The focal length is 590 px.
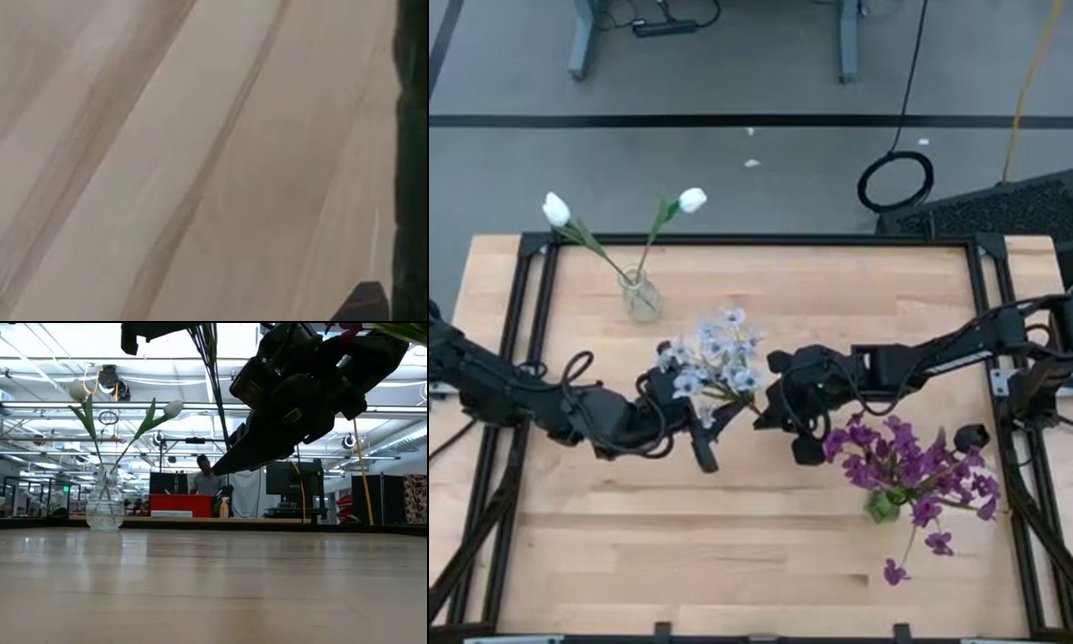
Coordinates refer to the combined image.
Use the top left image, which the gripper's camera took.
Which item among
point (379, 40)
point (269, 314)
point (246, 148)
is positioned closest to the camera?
point (269, 314)

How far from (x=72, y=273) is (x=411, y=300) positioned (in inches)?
6.53

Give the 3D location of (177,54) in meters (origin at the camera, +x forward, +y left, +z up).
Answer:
(0.283, 0.015, 0.048)

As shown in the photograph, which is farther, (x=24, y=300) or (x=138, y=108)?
(x=138, y=108)

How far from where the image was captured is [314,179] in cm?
22.3

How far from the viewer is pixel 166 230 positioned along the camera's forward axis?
0.222m

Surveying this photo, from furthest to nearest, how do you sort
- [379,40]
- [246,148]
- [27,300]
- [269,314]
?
1. [379,40]
2. [246,148]
3. [27,300]
4. [269,314]

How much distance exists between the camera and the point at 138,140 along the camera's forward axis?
0.254m

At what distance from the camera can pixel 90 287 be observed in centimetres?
21.4

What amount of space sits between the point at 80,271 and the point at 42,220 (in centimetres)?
2.9

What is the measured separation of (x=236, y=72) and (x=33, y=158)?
92mm

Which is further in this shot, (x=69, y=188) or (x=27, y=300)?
(x=69, y=188)

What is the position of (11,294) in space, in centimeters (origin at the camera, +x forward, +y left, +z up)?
(21.9, 6.9, -4.8)

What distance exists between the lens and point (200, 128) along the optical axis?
0.823 feet

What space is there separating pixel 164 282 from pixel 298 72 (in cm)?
11.1

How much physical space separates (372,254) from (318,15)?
13.4 cm

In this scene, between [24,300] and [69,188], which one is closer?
[24,300]

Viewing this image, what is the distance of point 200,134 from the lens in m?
0.249

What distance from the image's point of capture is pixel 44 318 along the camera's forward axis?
210 mm

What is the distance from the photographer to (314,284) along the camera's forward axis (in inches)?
7.69

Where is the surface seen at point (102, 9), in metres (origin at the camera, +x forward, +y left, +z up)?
(0.315, 0.053, 0.074)

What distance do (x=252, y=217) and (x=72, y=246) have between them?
0.067 meters

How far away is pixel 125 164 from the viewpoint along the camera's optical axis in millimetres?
247
